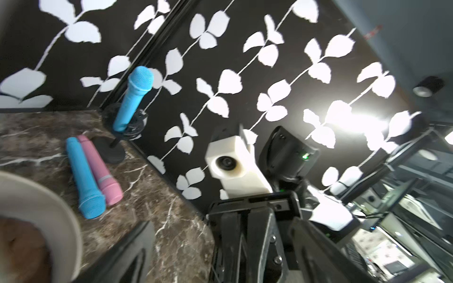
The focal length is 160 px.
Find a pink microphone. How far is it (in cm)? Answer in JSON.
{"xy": [109, 186], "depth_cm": 42.7}
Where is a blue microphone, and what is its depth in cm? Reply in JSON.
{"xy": [140, 80], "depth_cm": 35.3}
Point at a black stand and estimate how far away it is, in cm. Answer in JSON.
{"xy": [111, 149], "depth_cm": 54.6}
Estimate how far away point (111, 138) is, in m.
0.584
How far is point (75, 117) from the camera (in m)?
0.546
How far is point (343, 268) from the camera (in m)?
0.061
